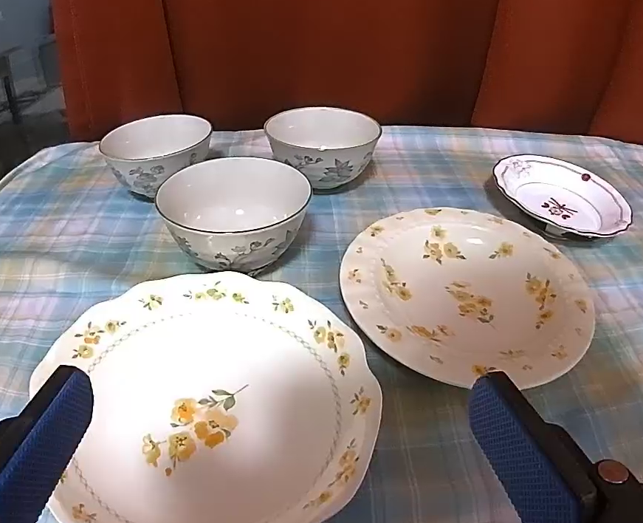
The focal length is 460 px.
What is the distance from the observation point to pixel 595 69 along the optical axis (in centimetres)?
58.0

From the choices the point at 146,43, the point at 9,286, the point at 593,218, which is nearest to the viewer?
the point at 9,286

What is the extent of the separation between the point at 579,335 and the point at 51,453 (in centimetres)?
31.9

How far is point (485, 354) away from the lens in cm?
29.6

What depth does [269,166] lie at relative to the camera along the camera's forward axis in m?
0.389

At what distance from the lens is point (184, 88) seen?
569 millimetres

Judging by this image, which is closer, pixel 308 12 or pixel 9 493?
pixel 9 493

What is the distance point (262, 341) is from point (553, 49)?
0.579 m

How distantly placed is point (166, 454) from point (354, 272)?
0.597 ft

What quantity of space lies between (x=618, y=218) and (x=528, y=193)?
11.4cm

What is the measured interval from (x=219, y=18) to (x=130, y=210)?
273mm

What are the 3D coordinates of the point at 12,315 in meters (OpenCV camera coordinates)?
(-0.259, 0.049, 0.317)

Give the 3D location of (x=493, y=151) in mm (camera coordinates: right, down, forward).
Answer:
(245, -152, 597)

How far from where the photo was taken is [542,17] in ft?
1.676

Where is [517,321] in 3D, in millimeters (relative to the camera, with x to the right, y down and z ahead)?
(153, 48, 330)

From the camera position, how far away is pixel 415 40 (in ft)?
1.813

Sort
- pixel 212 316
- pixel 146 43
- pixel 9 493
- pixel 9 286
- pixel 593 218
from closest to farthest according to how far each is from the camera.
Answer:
pixel 9 493
pixel 212 316
pixel 9 286
pixel 593 218
pixel 146 43

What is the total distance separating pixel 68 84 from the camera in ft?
1.847

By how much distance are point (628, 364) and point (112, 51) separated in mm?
683

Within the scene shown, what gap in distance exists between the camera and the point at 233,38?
0.532m

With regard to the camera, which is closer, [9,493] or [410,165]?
[9,493]

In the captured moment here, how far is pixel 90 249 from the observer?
0.393 meters

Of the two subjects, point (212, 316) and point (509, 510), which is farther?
point (212, 316)
